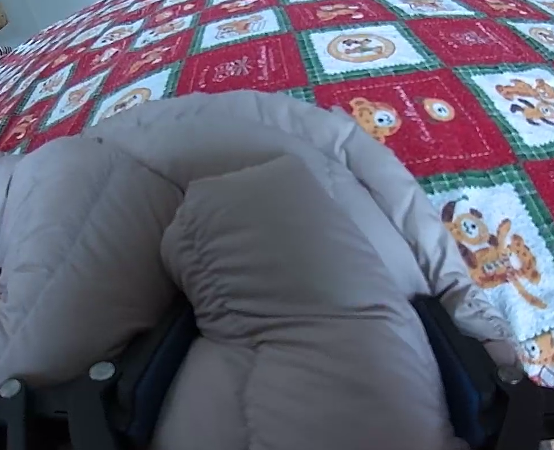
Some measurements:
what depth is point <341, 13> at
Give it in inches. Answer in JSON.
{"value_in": 11.2}
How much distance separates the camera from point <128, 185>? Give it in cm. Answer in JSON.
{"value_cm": 10.6}
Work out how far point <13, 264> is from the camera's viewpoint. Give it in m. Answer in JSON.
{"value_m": 0.086}
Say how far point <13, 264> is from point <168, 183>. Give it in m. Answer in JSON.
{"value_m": 0.059}
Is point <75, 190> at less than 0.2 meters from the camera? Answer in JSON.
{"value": true}
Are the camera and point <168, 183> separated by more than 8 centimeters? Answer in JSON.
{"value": true}
